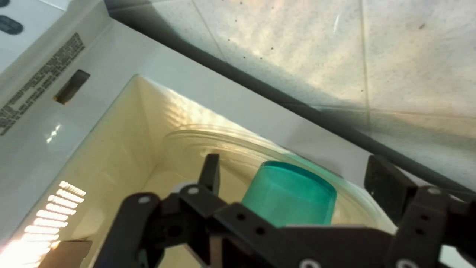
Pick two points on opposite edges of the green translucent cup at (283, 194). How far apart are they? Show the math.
Physical size ≈ 6.4 cm
Edges: (253, 179), (331, 218)
Size in the image = sqrt((331 - 253)^2 + (218 - 179)^2) = 87 px
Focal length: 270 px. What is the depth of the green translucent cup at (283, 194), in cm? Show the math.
Depth = focal length * physical size / size in the image = 270 * 6.4 / 87 = 19.9 cm
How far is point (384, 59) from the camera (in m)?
0.163
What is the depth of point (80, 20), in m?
0.178
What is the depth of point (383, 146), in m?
0.234
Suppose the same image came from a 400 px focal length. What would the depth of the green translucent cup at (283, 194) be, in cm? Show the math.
Depth = focal length * physical size / size in the image = 400 * 6.4 / 87 = 29.4 cm
